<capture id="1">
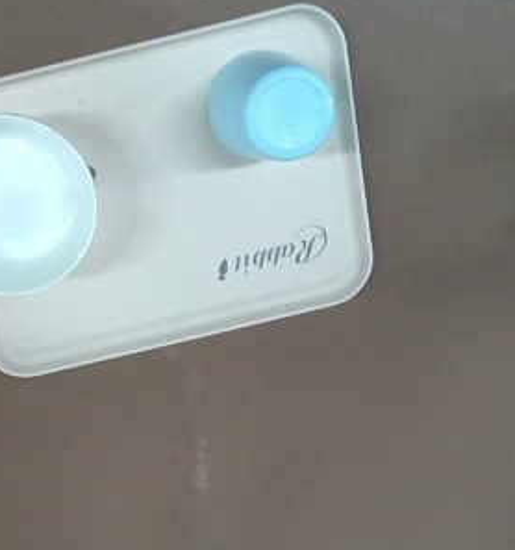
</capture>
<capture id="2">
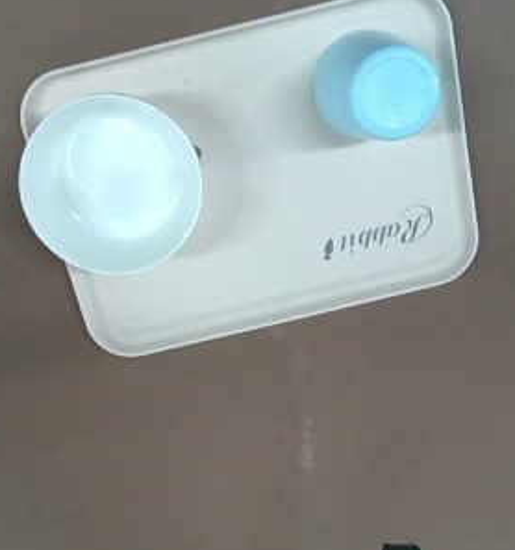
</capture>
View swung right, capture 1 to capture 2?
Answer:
no
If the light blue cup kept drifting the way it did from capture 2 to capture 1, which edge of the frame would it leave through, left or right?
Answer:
left
